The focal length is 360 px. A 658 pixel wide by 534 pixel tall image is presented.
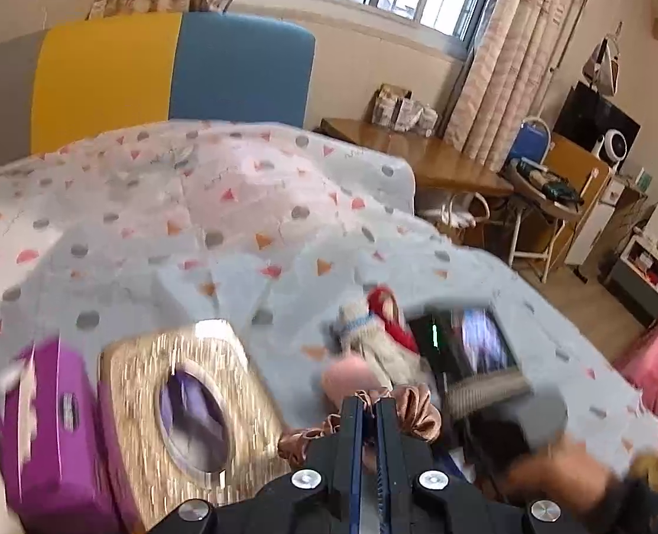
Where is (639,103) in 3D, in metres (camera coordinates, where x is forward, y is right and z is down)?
(1.719, 2.178, -1.312)

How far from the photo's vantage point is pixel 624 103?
1697mm

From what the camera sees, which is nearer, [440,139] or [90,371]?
[90,371]

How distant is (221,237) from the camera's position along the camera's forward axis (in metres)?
0.552

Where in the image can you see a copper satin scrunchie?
(416, 413)

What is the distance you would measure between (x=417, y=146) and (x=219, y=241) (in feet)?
3.053

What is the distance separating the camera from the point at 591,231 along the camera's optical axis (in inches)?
71.51

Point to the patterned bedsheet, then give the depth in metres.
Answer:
(191, 230), 0.564 metres

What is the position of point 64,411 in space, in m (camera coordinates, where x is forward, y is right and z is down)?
(0.153, -0.152, 0.074)

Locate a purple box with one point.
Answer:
(49,430)

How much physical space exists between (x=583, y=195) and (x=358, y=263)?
1.853m

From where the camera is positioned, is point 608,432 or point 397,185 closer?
point 608,432

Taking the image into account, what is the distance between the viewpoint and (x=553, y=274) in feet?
6.369

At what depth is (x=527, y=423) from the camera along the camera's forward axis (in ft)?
0.591

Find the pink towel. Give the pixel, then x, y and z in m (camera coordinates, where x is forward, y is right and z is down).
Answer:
(345, 377), at (0.330, 0.015, 0.104)

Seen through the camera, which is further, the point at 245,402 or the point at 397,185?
the point at 397,185

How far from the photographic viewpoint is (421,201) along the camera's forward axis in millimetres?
1142

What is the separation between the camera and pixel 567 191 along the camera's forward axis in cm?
149.6

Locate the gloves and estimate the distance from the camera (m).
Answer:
(369, 336), 0.394 m

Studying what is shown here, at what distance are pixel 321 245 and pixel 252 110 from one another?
571 millimetres

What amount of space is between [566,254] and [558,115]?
0.887 meters

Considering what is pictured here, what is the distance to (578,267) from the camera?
6.812 ft
